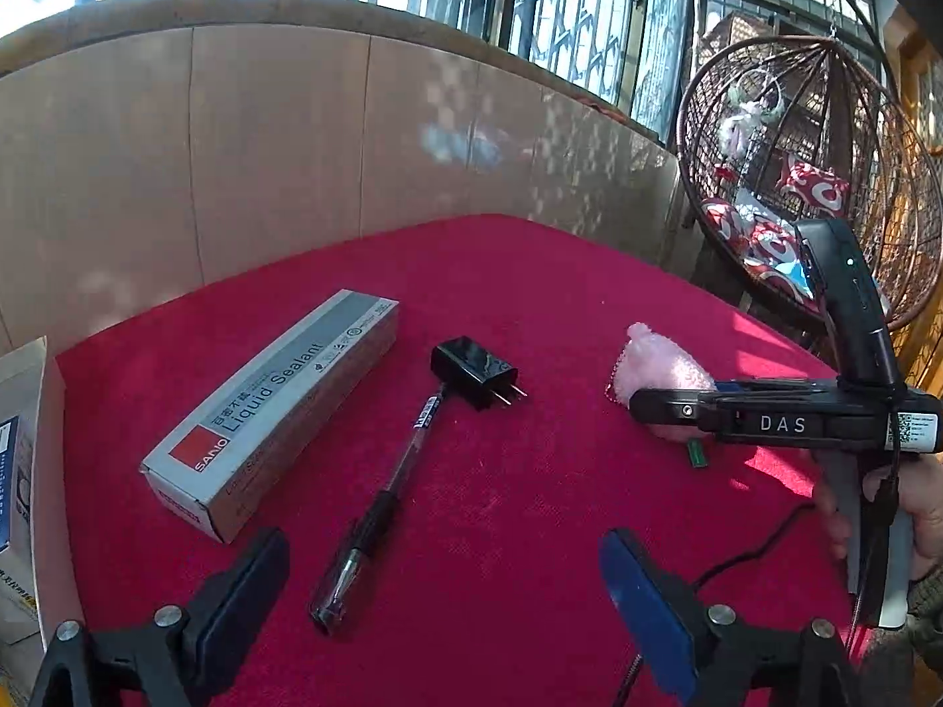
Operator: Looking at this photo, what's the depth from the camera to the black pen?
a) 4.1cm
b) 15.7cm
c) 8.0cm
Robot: b)
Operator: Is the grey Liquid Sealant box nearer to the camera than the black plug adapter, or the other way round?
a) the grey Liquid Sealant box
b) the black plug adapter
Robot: a)
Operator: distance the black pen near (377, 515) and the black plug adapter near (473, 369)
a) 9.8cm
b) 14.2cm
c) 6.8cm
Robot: a)
